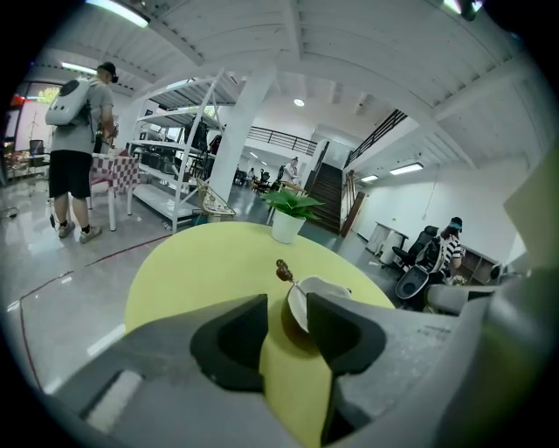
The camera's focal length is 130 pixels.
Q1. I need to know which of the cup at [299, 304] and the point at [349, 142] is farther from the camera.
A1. The point at [349, 142], I'd say.

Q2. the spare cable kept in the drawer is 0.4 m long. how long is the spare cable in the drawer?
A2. the spare cable is 0.4 m long.

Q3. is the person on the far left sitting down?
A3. no, they're standing

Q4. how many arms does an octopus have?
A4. eight

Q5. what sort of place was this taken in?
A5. a big indoor workspace with white walls

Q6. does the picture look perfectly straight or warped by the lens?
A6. warped, like a fisheye view

